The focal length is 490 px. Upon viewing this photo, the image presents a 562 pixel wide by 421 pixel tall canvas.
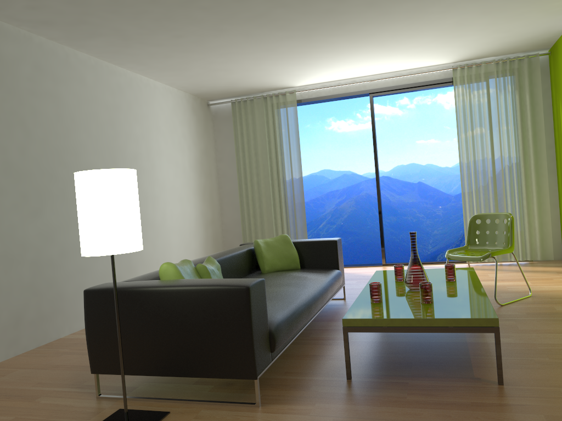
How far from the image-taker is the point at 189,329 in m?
2.53

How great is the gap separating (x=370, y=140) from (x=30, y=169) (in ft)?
32.8

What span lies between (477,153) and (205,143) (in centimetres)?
378

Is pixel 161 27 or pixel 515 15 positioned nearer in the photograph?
pixel 161 27

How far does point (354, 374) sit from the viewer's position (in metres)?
2.80

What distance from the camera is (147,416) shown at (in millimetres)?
2438

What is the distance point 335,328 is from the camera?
3811 millimetres

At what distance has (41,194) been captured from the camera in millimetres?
4130

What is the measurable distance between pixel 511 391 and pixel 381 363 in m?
0.76

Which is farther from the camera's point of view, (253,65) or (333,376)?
(253,65)

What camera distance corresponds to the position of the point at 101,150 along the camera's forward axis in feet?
16.2

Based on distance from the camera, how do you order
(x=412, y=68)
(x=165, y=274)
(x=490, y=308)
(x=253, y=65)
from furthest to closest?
(x=412, y=68), (x=253, y=65), (x=165, y=274), (x=490, y=308)

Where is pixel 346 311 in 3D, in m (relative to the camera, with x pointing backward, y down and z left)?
(-4.34, 0.90, -0.58)

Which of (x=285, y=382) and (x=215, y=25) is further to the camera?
(x=215, y=25)

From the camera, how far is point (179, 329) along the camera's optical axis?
2547mm

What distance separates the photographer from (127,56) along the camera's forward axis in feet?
16.4

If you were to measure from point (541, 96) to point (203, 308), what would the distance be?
5.38 metres

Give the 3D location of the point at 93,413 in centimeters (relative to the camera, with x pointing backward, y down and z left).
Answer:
(-256, 107, 99)

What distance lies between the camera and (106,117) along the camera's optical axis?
5041mm

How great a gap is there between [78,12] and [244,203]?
152 inches

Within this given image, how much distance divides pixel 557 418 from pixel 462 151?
470 cm

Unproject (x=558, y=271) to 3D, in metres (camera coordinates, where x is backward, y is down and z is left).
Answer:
(-5.44, 0.68, -3.10)

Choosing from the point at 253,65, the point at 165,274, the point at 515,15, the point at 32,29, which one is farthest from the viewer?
the point at 253,65
